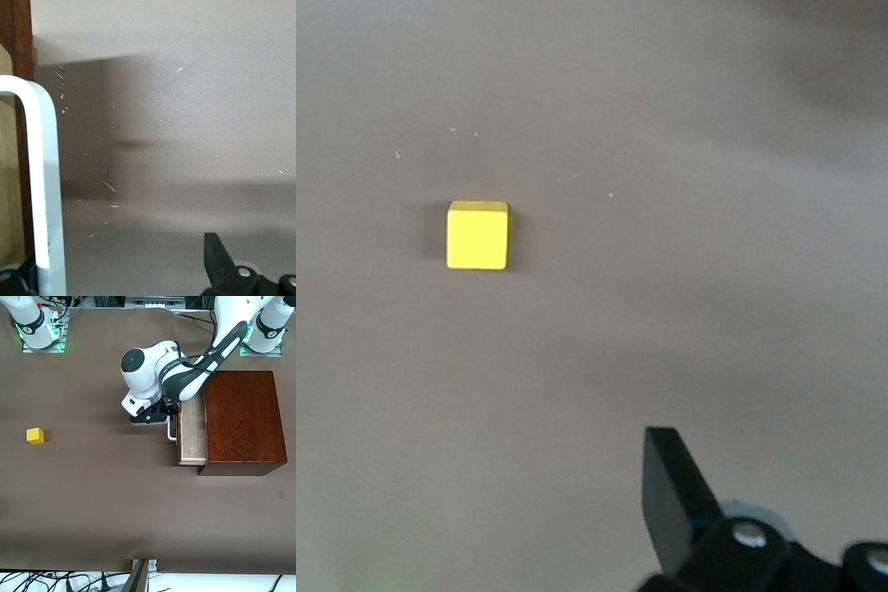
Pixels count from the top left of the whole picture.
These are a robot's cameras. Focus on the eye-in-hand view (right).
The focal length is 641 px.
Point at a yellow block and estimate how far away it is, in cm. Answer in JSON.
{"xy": [479, 233], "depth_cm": 52.9}
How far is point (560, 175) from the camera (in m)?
0.569
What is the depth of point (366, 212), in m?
0.579
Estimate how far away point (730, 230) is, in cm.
57.5
